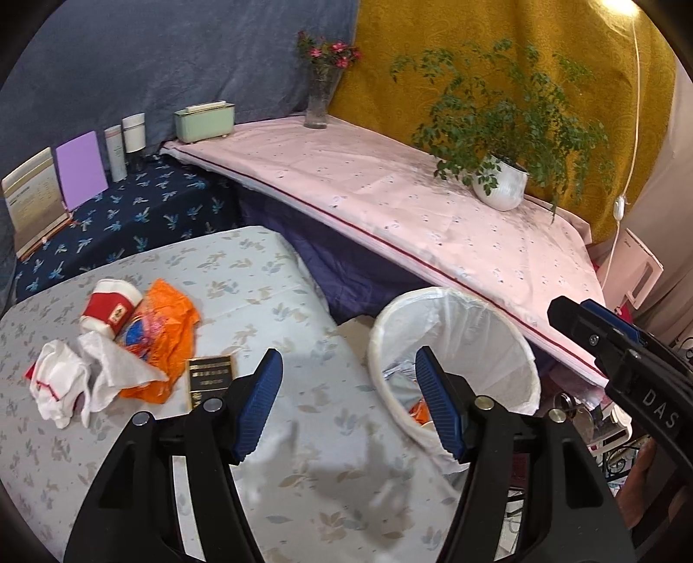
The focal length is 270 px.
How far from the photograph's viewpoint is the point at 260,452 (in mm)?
199

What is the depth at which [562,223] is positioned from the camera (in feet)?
2.27

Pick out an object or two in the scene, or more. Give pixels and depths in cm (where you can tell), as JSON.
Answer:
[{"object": "red-and-white paper cup", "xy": [110, 305]}, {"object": "orange plastic bag", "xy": [169, 333], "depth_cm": 24.9}, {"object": "dark gold-edged packet", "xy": [212, 376], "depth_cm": 23.2}, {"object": "pale floral table", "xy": [259, 277], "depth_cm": 36.0}]

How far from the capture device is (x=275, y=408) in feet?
0.77

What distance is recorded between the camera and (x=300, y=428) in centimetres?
22.4

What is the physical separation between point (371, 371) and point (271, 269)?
20.5 cm

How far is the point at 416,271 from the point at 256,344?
0.27m

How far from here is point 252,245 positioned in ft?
1.34

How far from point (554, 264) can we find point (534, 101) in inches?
16.16

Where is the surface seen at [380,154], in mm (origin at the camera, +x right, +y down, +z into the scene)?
(106, -405, 781)

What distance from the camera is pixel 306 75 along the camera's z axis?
0.91 meters

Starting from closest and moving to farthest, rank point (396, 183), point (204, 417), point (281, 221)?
point (204, 417)
point (396, 183)
point (281, 221)

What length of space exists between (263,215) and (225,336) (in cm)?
55.9

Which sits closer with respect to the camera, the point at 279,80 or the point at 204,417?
the point at 204,417

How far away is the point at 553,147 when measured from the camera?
0.52m

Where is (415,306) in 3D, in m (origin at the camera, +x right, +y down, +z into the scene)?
(0.100, 0.038, 0.383)

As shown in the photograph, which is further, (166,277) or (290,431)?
(166,277)

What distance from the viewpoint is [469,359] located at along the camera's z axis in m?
0.42
